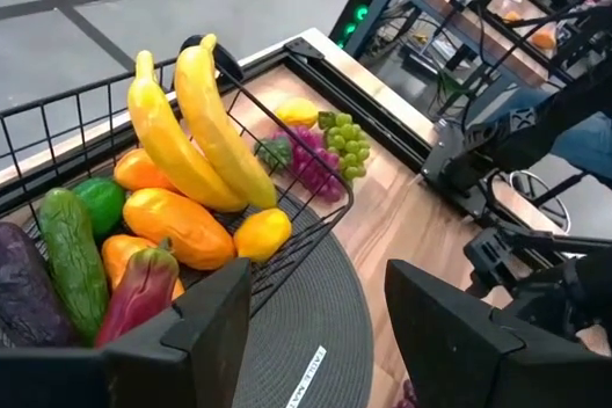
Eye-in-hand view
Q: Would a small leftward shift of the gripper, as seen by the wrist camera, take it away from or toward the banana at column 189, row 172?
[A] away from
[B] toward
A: [B] toward
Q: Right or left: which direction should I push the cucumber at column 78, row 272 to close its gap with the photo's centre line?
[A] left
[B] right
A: [B] right
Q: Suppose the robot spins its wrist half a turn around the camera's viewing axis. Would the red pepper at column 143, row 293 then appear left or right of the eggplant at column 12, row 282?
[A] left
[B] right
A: [A] left
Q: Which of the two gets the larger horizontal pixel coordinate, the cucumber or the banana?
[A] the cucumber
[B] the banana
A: [B] the banana
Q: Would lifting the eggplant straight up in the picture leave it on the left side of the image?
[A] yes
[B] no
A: [A] yes
